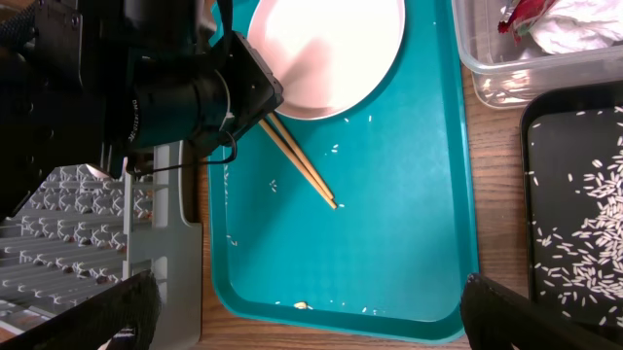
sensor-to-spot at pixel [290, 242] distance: 364 millimetres.
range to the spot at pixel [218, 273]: 401 millimetres.
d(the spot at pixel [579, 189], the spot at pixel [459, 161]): 89 millimetres.
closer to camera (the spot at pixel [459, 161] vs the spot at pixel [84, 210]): The spot at pixel [459, 161].
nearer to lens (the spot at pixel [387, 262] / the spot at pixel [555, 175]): The spot at pixel [555, 175].
